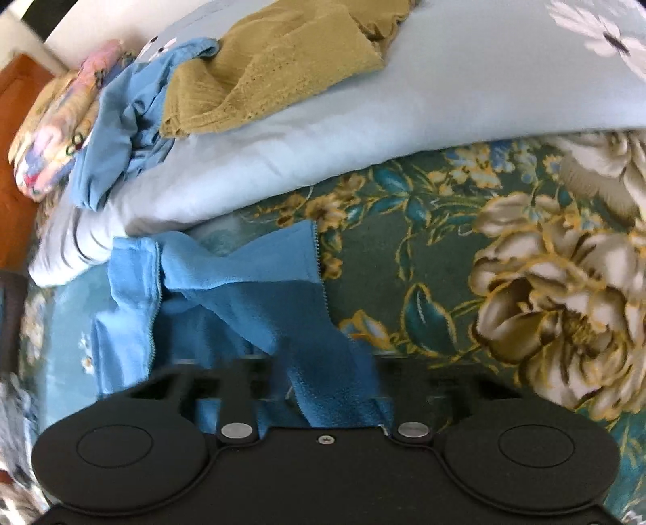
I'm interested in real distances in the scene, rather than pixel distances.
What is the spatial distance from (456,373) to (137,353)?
0.334 meters

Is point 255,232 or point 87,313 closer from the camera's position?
point 255,232

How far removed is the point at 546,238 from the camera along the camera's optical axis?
204 mm

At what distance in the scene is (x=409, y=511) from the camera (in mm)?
40

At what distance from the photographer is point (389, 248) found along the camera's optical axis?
0.253 m

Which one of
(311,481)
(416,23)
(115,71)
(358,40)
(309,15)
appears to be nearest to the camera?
(311,481)

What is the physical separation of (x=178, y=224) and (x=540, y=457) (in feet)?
1.255

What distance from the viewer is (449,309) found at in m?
0.218

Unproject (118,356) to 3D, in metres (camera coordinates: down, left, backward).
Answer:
(0.111, 0.268, -0.306)

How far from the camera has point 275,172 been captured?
0.283 meters

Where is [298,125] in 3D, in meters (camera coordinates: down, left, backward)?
(-0.142, 0.029, -0.275)

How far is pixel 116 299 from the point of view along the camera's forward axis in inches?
11.96

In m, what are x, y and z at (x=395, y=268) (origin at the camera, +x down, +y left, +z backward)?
(-0.001, -0.056, -0.245)

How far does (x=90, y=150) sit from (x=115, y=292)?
0.234 meters

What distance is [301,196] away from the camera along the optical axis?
306 mm

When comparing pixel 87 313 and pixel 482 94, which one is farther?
pixel 87 313

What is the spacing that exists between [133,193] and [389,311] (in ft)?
1.220

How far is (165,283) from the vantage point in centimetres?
29.9

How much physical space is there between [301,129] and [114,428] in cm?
28.1

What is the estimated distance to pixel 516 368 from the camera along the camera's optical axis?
0.600 feet

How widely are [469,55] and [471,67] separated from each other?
2.7cm

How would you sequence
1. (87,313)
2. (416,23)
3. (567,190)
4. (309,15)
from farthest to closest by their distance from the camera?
1. (87,313)
2. (309,15)
3. (416,23)
4. (567,190)
